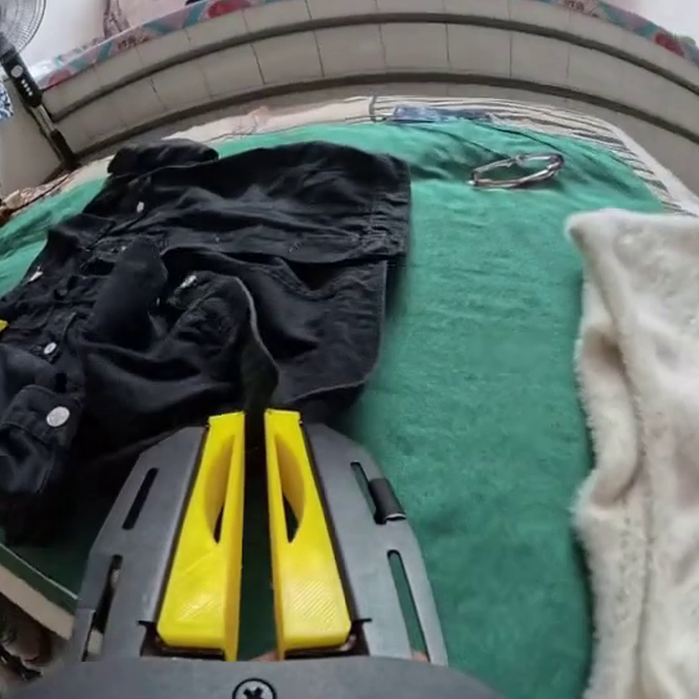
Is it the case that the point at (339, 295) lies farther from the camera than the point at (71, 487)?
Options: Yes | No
Yes
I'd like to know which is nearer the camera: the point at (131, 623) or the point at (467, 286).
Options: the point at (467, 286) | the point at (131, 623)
the point at (131, 623)
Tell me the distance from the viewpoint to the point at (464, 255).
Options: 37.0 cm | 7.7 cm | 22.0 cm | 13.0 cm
37.0 cm
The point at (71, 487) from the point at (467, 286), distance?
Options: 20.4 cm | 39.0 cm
39.0 cm
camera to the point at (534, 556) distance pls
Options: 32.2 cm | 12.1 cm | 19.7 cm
19.7 cm
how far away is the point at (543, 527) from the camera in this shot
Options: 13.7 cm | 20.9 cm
20.9 cm
